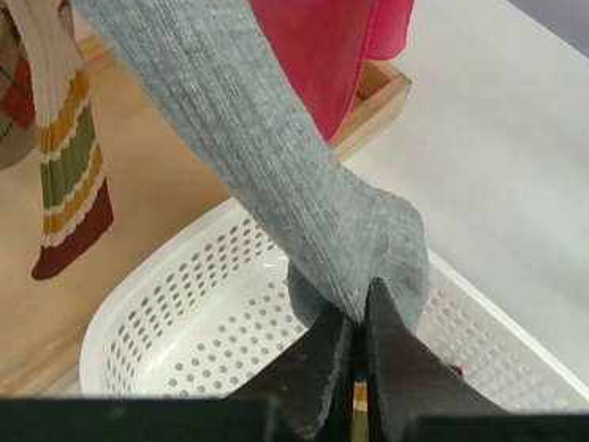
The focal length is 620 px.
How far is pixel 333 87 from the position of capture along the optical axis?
1.725ft

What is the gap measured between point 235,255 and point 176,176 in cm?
11.0

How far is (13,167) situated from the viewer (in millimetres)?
530

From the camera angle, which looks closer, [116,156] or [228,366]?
[228,366]

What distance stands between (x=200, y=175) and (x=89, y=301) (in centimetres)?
14.3

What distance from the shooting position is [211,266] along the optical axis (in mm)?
472

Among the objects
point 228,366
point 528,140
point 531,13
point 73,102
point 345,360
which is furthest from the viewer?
point 531,13

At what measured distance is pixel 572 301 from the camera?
54.8 centimetres

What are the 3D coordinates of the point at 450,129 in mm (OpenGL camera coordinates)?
(163, 96, -635)

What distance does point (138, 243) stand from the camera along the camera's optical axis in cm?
51.6

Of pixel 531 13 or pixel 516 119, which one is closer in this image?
pixel 516 119

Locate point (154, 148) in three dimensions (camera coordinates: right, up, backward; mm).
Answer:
(-123, 65, -566)

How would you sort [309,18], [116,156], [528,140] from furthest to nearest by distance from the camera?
[528,140] > [116,156] > [309,18]

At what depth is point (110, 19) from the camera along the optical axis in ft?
0.325

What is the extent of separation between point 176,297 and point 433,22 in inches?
18.14

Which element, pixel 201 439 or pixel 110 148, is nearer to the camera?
pixel 201 439

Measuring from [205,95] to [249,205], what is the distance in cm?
2.1

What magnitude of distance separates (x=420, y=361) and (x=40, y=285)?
1.458 feet

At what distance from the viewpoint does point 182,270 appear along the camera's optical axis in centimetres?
44.4

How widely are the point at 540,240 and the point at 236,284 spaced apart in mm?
296

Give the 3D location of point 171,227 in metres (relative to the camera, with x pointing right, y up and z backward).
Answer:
(-0.100, -0.005, -0.527)

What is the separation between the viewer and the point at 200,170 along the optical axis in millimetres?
560

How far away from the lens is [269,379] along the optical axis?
0.091 m
